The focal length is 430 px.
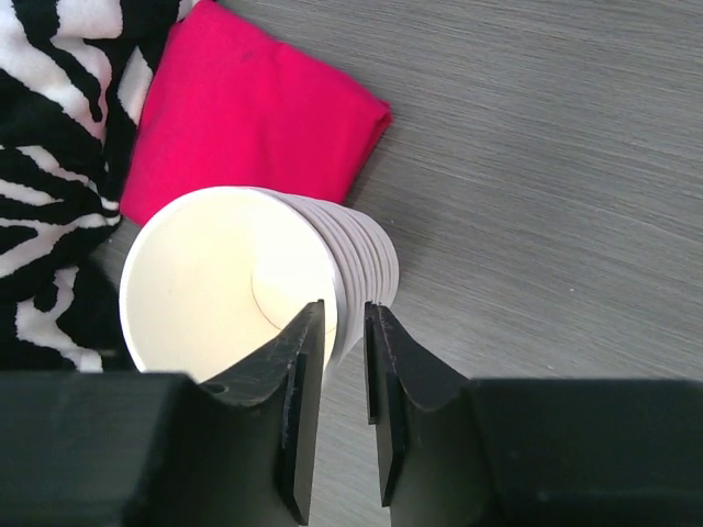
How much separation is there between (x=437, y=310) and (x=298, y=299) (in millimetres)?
179

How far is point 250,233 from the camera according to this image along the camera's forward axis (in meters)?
0.195

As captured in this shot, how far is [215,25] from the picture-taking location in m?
0.394

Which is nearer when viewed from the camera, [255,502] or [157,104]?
[255,502]

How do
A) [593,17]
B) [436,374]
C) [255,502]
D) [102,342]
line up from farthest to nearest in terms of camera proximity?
1. [102,342]
2. [593,17]
3. [436,374]
4. [255,502]

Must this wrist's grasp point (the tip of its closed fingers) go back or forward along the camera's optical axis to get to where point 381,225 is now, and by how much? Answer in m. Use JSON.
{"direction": "forward", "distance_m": 0.227}

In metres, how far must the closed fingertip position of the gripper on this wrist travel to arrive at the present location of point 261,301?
0.089

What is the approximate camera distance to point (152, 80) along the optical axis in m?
0.419

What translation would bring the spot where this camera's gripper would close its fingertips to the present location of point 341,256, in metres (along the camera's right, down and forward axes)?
(-0.002, -0.020, 0.006)

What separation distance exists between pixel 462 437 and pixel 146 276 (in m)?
0.152

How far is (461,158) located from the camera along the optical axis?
36.0 cm

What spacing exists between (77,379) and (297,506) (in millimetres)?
63

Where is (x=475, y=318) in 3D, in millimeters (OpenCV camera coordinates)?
(101, 46, 357)

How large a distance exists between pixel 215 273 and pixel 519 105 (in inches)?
11.19

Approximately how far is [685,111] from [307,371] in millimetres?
370

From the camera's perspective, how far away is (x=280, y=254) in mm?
213

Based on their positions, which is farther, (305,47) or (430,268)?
(305,47)

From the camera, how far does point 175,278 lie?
0.173 meters

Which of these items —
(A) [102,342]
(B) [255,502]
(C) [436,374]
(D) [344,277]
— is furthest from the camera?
(A) [102,342]

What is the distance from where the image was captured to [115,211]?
42.9cm

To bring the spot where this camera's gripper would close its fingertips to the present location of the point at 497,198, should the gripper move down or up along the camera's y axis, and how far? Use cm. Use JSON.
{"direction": "up", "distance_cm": 7.1}

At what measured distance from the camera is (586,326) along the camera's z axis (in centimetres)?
33.5

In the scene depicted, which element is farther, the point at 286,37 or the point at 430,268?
the point at 286,37

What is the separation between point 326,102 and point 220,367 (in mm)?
256

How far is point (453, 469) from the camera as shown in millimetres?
41

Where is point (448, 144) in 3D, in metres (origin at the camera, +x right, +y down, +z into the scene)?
(0.081, -0.100, 0.363)

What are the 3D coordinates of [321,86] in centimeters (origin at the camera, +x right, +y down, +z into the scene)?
(-2.7, -15.0, 36.4)
